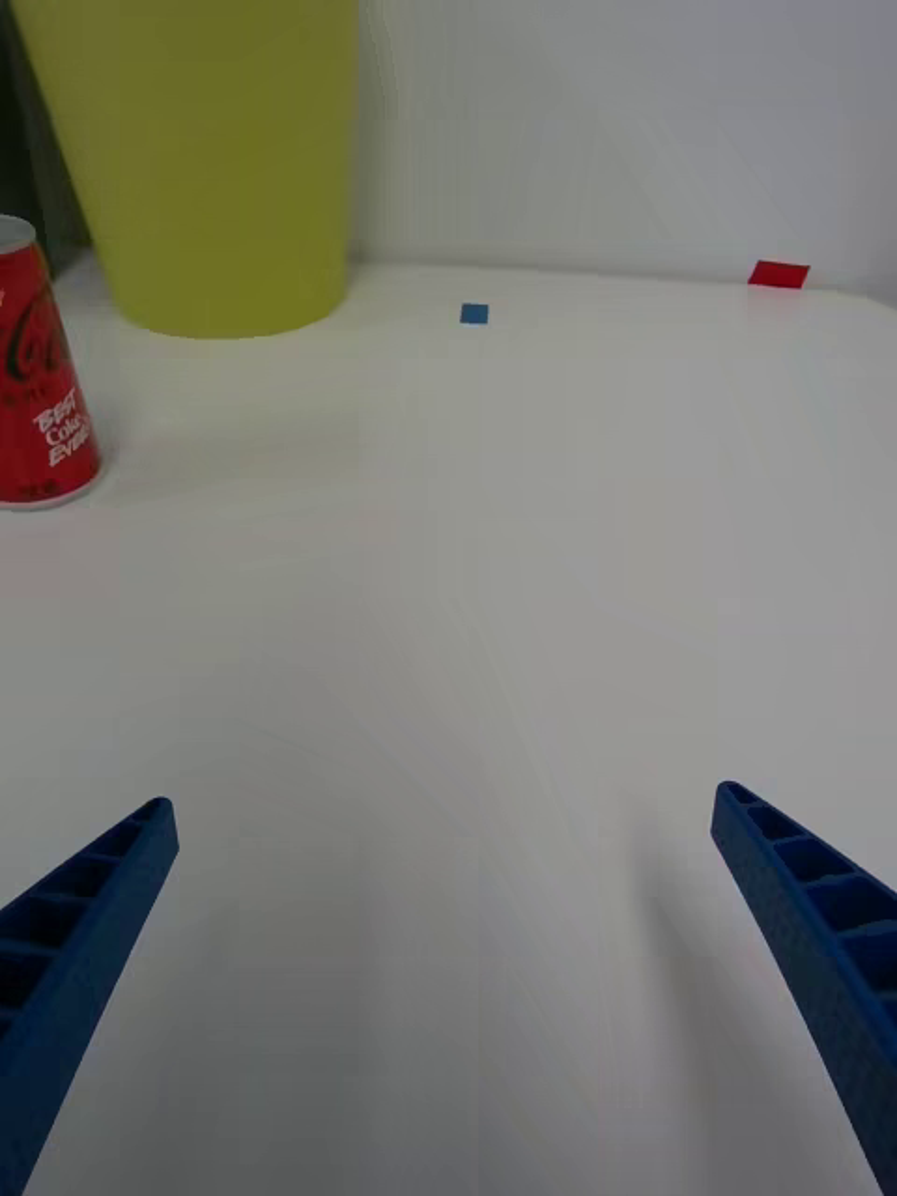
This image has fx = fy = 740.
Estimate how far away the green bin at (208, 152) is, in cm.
42.2
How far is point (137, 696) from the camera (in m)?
0.24
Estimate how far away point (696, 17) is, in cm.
48.6
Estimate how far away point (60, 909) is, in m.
0.11
